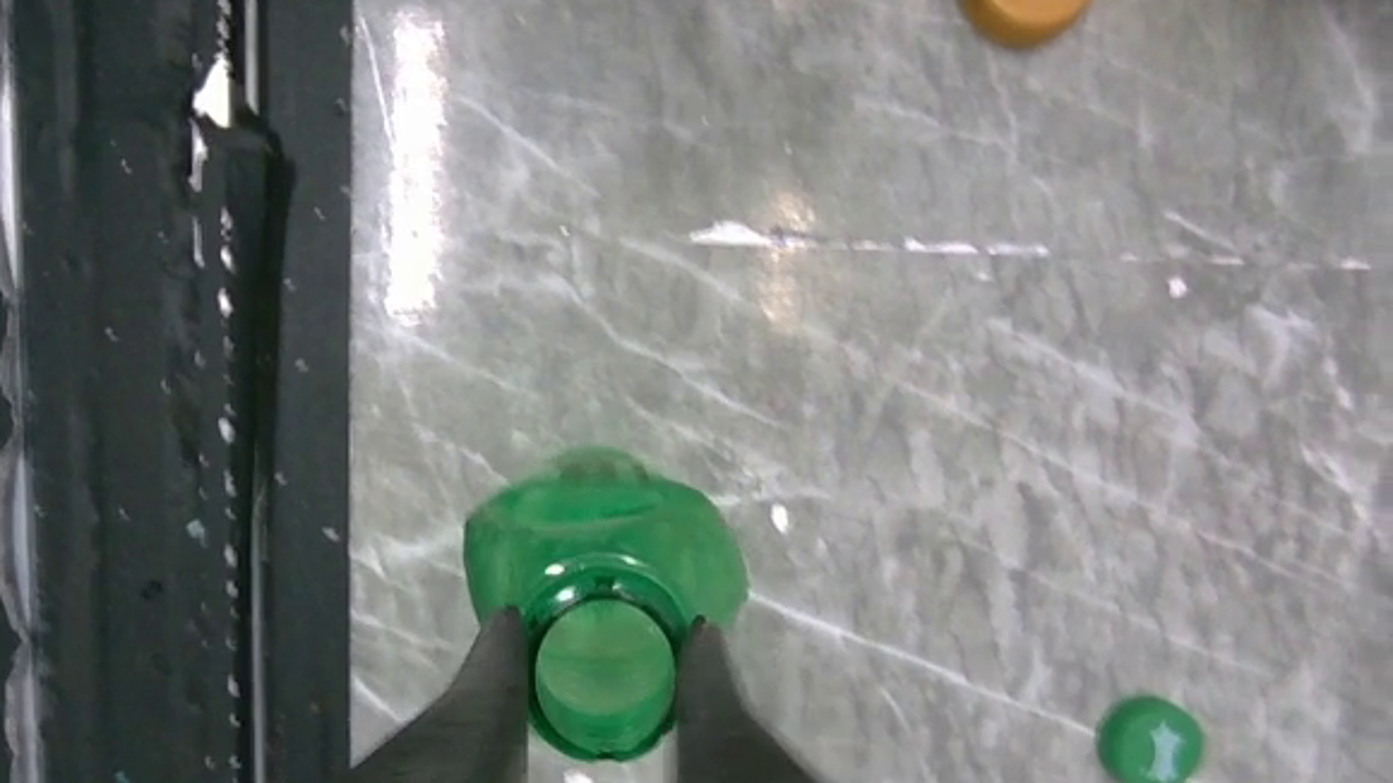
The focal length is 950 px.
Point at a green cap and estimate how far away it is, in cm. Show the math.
Pixel: (1151, 743)
Endpoints: (1119, 782), (1182, 707)
Apparent span = √((1182 - 1119)² + (782 - 707)²) = 98 px
Real span ≈ 3.1 cm
Distance from the camera = focal length × real span / apparent span = 950 × 3.1 / 98 = 30.1 cm
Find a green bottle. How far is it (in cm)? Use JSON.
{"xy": [606, 582], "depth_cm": 15.0}
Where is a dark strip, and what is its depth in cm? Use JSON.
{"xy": [121, 385], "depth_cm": 28.5}
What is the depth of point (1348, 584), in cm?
30.3
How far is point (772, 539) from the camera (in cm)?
29.6
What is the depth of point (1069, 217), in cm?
28.8
